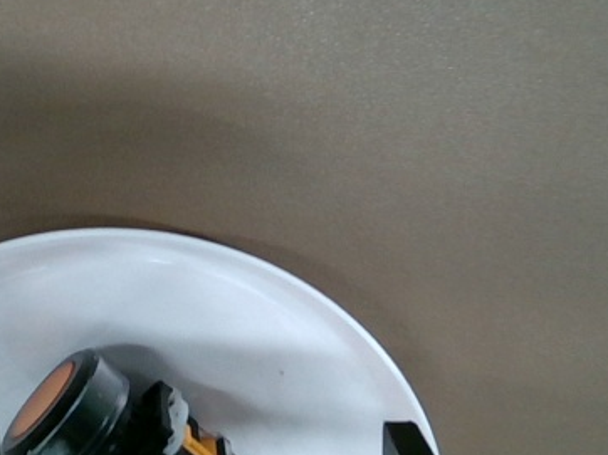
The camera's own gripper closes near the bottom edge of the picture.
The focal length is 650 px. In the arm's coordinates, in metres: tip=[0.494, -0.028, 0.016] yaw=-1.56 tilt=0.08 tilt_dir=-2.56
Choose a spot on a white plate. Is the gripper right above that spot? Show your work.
White plate: at (272, 365)
Going straight down, the gripper lands at: (191, 401)
Error right in the image ≈ 0.023 m
Error up in the image ≈ 0.007 m
Image right, in the arm's axes = (cos(yaw), sin(yaw)) = (cos(-1.56), sin(-1.56)) = (0.011, -1.000)
Image up, in the arm's axes = (-sin(yaw), cos(yaw)) = (1.000, 0.011)
Move = error right * image right + error up * image up = 0.023 * (0.011, -1.000) + 0.007 * (1.000, 0.011) = (0.007, -0.023) m
New position = tip + move = (0.494, -0.028) + (0.007, -0.023) = (0.501, -0.051) m
Length of the move = sqrt(0.007^2 + (-0.023)^2) = 0.024 m
Lined up (within 0.02 m)? 0.024 >= 0.02, so no
